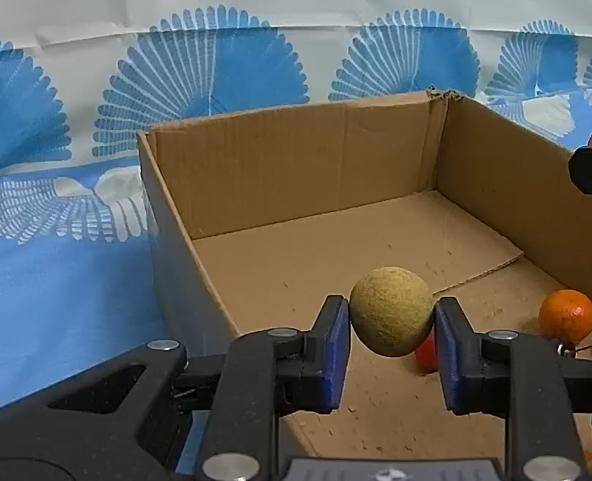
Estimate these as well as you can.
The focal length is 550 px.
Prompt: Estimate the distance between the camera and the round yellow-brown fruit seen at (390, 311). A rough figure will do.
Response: 6 inches

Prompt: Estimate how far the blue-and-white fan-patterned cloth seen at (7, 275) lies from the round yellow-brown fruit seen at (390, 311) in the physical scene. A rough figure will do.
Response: 16 inches

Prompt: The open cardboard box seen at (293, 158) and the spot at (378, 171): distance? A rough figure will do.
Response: 3 inches

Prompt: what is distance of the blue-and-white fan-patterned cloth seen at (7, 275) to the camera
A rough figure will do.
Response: 17 inches

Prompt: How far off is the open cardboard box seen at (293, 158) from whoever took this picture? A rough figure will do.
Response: 18 inches

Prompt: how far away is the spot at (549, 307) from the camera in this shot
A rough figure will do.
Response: 13 inches

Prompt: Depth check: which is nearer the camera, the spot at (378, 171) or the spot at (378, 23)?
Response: the spot at (378, 171)

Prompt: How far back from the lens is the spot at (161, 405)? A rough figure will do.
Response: 3 inches

